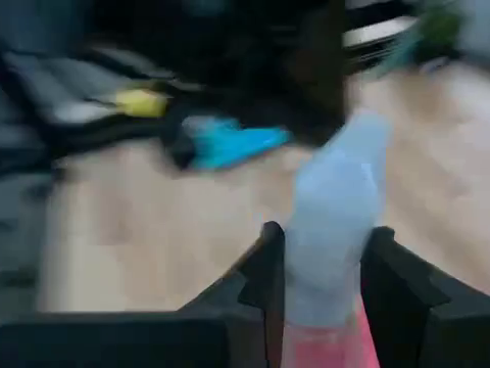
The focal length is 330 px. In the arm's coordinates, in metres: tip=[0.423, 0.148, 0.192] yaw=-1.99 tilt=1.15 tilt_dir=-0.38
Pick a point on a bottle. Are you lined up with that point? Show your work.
Bottle: pixel (340, 179)
Where the gripper would land, going straight down: (326, 241)
Error right in the image ~ 0.004 m
Error up in the image ~ -0.001 m
Image right, in the arm's axes = (cos(yaw), sin(yaw)) = (cos(-1.99), sin(-1.99)) = (-0.407, -0.913)
Image up, in the arm's axes = (-sin(yaw), cos(yaw)) = (0.913, -0.407)
Move = error right * image right + error up * image up = 0.004 * (-0.407, -0.913) + (-0.001) * (0.913, -0.407) = (-0.003, -0.003) m
Target = tip + move = (0.423, 0.148) + (-0.003, -0.003) = (0.420, 0.145) m
Distance to move = sqrt((-0.003)**2 + (-0.003)**2) = 0.004 m
Lined up (within 0.02 m)? 0.004 < 0.02, so yes
